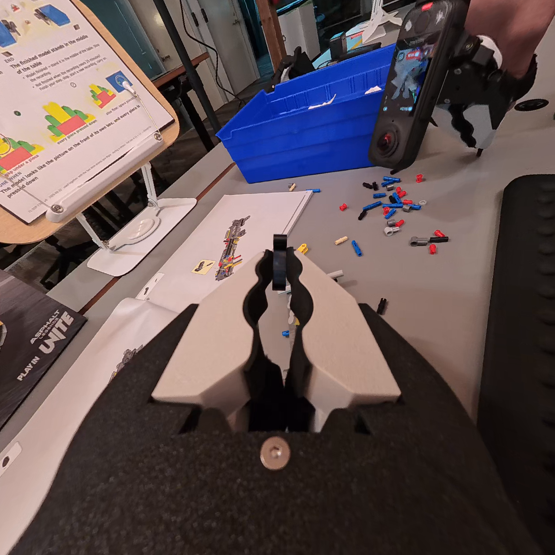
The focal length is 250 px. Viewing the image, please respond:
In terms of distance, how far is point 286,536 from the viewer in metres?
0.039

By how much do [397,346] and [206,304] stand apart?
0.226 feet

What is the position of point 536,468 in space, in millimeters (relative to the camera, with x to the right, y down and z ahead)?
(131, 97, 122)

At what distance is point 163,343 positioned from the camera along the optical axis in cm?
7.9

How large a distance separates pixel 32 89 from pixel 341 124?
0.421 metres

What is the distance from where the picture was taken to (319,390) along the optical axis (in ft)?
0.223

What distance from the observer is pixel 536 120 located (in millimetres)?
326

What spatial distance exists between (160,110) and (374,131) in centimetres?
38.6

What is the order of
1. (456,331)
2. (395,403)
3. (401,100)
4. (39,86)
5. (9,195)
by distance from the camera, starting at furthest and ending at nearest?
(39,86), (9,195), (401,100), (456,331), (395,403)

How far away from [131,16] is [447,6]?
16.131 feet

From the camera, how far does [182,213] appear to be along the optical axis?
514 mm

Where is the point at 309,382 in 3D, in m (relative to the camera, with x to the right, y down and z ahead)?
(0.009, 0.030, 0.069)

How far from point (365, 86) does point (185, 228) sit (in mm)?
431

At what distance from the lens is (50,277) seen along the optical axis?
2.135 m

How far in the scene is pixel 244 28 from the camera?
4.746 m

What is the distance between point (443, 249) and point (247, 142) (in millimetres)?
344

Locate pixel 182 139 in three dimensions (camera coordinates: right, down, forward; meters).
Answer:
(-1.558, -2.257, 4.095)

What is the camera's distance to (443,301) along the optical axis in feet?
0.702

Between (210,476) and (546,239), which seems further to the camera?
(546,239)

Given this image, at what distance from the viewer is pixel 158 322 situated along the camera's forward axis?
0.979ft

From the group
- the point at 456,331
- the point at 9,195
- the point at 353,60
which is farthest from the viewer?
the point at 353,60

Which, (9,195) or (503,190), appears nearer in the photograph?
(503,190)
